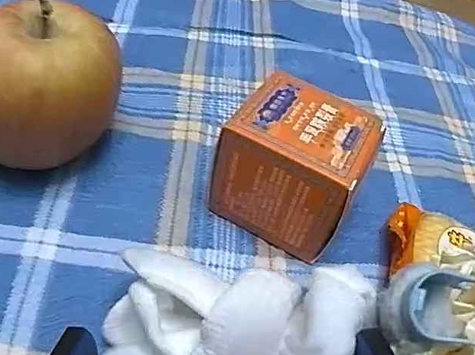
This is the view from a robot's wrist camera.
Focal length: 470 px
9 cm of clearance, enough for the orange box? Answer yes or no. Yes
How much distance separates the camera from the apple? 14.5 cm
